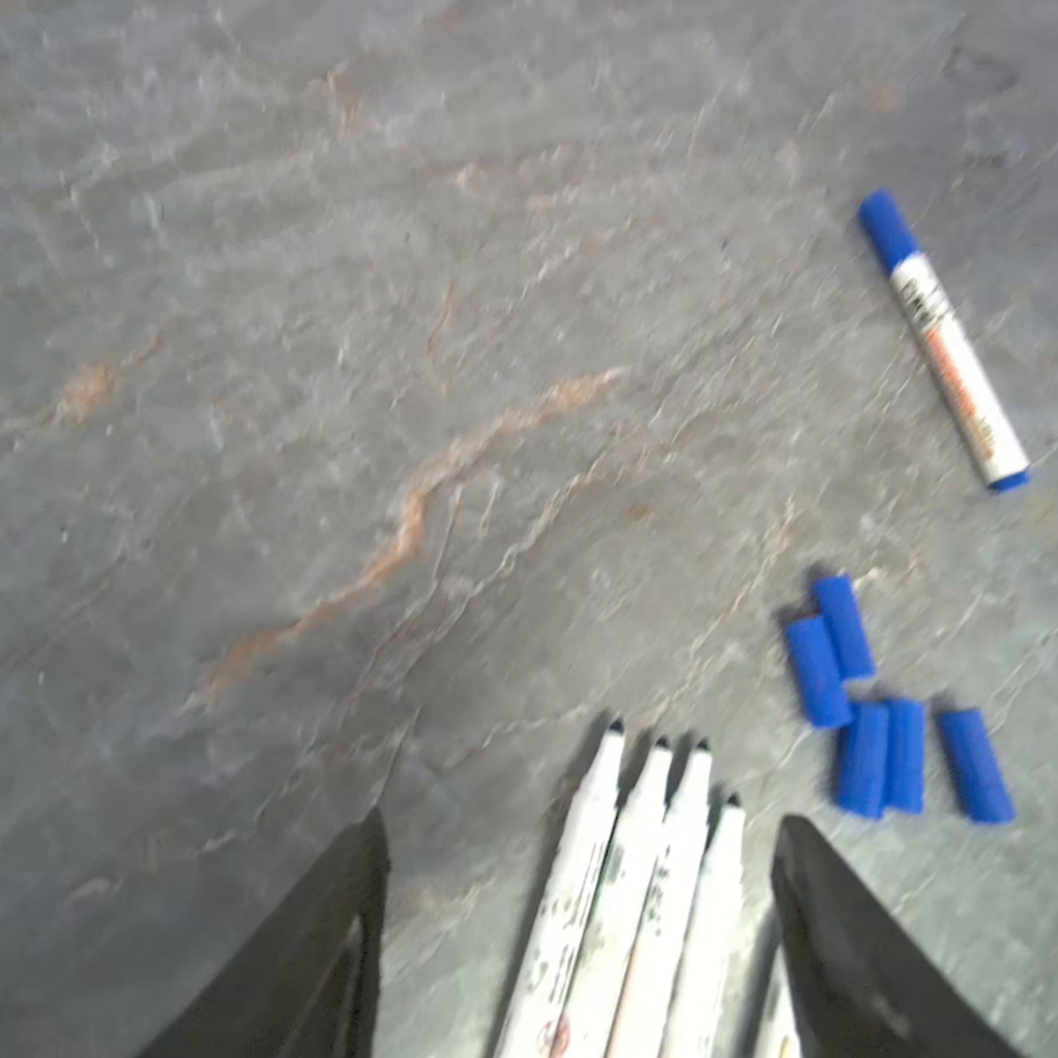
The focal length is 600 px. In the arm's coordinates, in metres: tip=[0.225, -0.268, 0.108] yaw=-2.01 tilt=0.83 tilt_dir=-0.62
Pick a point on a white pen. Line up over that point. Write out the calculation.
White pen: pixel (557, 931)
Where the gripper would land: (501, 809)
Offset right in the picture ≈ 0.016 m
Offset up in the picture ≈ -0.030 m
Picture right, in the arm's axes = (cos(yaw), sin(yaw)) = (cos(-2.01), sin(-2.01)) = (-0.425, -0.905)
Picture up, in the arm's axes = (-sin(yaw), cos(yaw)) = (0.905, -0.425)
Move = offset right * picture right + offset up * picture up = 0.016 * (-0.425, -0.905) + (-0.030) * (0.905, -0.425) = (-0.034, -0.002) m
Target = tip + move = (0.225, -0.268) + (-0.034, -0.002) = (0.191, -0.270) m
Distance to move = sqrt((-0.034)^2 + (-0.002)^2) = 0.034 m
Already lined up (within 0.02 m)? 0.034 >= 0.02, so no
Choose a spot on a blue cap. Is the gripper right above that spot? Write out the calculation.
Blue cap: pixel (810, 641)
Where the gripper would land: (501, 809)
Offset right in the picture ≈ 0.104 m
Offset up in the picture ≈ 0.048 m
Picture right, in the arm's axes = (cos(yaw), sin(yaw)) = (cos(-2.01), sin(-2.01)) = (-0.425, -0.905)
Picture up, in the arm's axes = (-sin(yaw), cos(yaw)) = (0.905, -0.425)
Move = offset right * picture right + offset up * picture up = 0.104 * (-0.425, -0.905) + 0.048 * (0.905, -0.425) = (-0.001, -0.115) m
Target = tip + move = (0.225, -0.268) + (-0.001, -0.115) = (0.224, -0.383) m
Distance to move = sqrt((-0.001)^2 + (-0.115)^2) = 0.115 m
Lined up (within 0.02 m)? 0.115 >= 0.02, so no
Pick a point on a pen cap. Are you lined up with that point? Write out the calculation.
Pen cap: pixel (987, 802)
Where the gripper would land: (501, 809)
Offset right in the picture ≈ 0.162 m
Offset up in the picture ≈ -0.001 m
Picture right, in the arm's axes = (cos(yaw), sin(yaw)) = (cos(-2.01), sin(-2.01)) = (-0.425, -0.905)
Picture up, in the arm's axes = (-sin(yaw), cos(yaw)) = (0.905, -0.425)
Move = offset right * picture right + offset up * picture up = 0.162 * (-0.425, -0.905) + (-0.001) * (0.905, -0.425) = (-0.070, -0.146) m
Target = tip + move = (0.225, -0.268) + (-0.070, -0.146) = (0.155, -0.414) m
Distance to move = sqrt((-0.070)^2 + (-0.146)^2) = 0.162 m
Lined up (within 0.02 m)? 0.162 >= 0.02, so no
